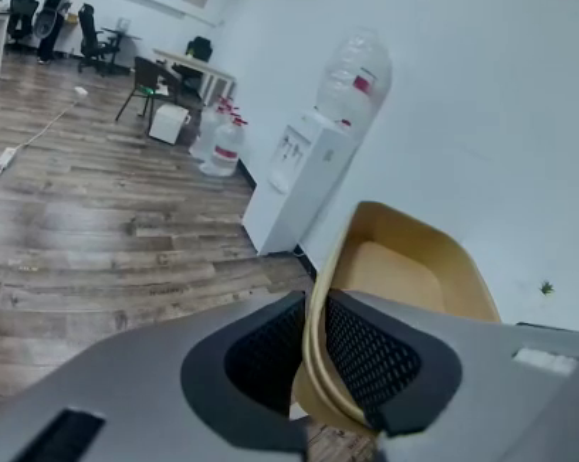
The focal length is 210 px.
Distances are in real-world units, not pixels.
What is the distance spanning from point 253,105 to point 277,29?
943 millimetres

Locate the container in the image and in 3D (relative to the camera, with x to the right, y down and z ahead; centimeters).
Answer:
[410,272], at (10.1, 4.0, 16.9)

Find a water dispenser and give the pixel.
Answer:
(320, 150)

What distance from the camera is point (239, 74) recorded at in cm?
234.5

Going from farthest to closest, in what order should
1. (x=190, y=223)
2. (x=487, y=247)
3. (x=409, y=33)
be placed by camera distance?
1. (x=190, y=223)
2. (x=409, y=33)
3. (x=487, y=247)

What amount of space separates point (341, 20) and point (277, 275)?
187.1cm

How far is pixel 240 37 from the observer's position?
2427 mm

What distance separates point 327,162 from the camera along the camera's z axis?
1075 mm

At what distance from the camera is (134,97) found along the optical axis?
8.073 ft

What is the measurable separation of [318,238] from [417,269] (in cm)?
119.3

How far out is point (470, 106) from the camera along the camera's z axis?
24.44 inches

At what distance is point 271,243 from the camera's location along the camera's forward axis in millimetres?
1338

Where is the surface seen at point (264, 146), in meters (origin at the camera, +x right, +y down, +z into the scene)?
(-0.237, -0.750, 1.835)

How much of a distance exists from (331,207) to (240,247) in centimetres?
61.2

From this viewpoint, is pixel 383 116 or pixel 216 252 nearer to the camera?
pixel 383 116

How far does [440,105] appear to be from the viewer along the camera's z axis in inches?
28.37

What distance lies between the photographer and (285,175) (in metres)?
1.129

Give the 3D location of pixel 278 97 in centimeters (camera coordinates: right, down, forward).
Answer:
(-12.2, -117.6, 166.8)

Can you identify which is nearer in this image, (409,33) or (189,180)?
(409,33)
